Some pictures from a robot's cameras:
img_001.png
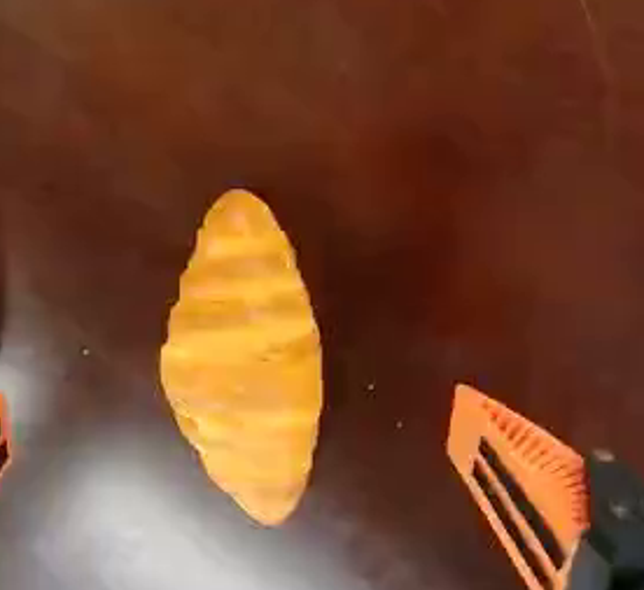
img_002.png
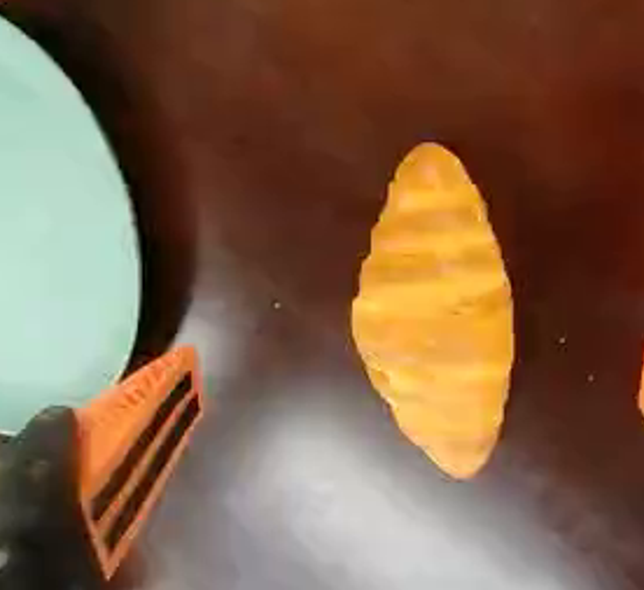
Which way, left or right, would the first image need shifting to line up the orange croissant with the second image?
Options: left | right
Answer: right
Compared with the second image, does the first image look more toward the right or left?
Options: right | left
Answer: right
